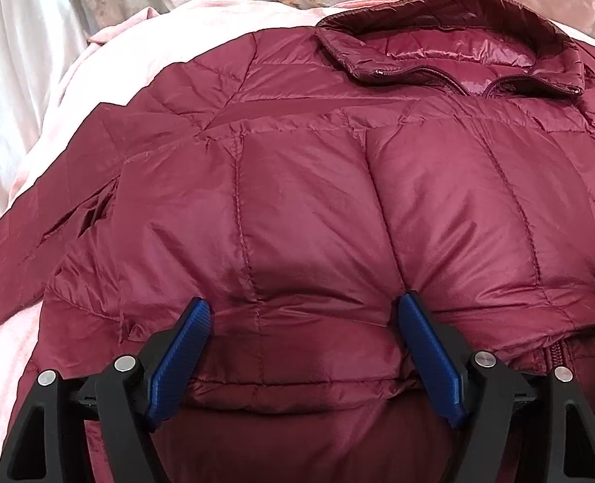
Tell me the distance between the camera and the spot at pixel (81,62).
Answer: about 13.8 in
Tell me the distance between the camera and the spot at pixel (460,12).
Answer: about 7.7 in
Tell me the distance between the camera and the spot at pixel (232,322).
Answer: about 4.6 in
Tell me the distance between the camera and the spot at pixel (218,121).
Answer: about 7.9 in
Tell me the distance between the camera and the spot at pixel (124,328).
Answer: about 4.7 in
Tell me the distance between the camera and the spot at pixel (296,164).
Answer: about 5.2 in
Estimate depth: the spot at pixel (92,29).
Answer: about 13.7 in
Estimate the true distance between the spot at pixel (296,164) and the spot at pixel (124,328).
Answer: about 4.3 in
